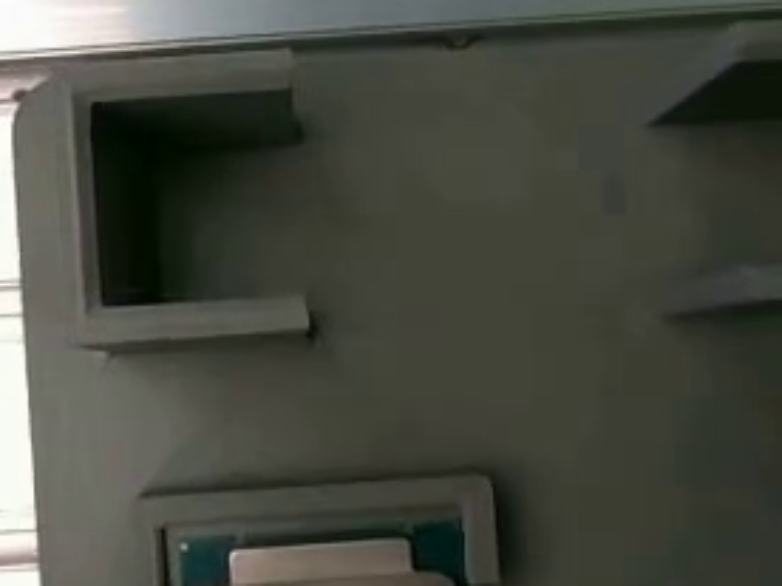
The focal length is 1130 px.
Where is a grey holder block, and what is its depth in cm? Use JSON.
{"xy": [131, 125], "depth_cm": 16.7}
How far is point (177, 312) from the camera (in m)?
0.152
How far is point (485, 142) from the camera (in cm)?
19.0
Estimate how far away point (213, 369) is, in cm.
18.9
